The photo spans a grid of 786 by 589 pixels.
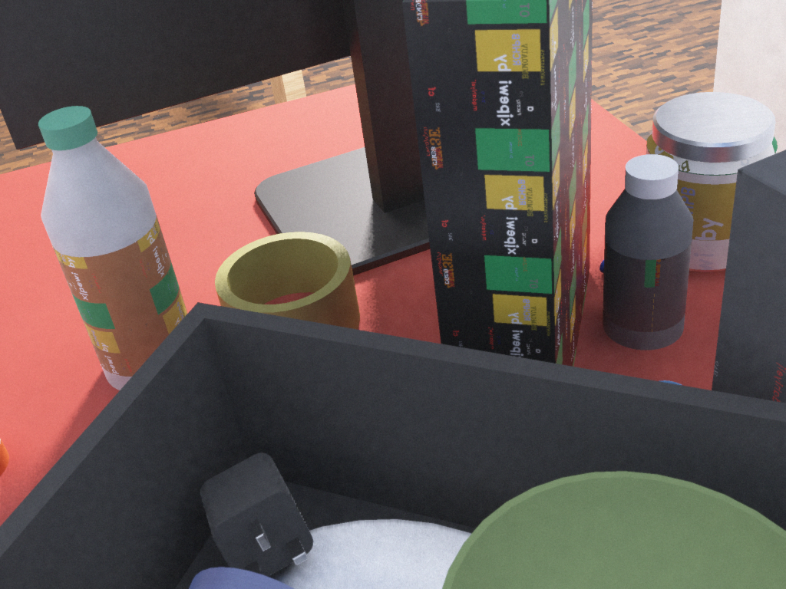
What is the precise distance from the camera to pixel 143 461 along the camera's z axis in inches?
17.58

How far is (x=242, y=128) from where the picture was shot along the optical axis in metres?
0.92

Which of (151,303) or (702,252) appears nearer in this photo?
(151,303)

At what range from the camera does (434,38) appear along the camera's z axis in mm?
391

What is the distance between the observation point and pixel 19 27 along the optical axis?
59.1 cm

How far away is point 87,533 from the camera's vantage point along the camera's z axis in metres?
0.41

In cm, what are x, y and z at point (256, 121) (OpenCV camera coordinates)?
(-13.6, -17.3, 93.1)

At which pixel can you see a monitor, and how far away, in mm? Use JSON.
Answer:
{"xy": [222, 54], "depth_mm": 653}

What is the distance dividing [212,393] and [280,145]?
17.14 inches

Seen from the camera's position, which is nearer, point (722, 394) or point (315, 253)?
point (722, 394)

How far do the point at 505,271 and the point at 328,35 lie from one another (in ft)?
0.99

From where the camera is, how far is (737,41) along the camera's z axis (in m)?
1.08

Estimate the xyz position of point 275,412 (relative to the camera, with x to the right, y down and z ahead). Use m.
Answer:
(-0.063, 0.063, 0.502)

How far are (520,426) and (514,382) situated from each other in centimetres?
2.7

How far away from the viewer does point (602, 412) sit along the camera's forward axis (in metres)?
0.41

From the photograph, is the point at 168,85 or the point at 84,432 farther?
the point at 168,85

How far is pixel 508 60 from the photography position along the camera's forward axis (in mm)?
388

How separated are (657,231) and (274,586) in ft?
1.07
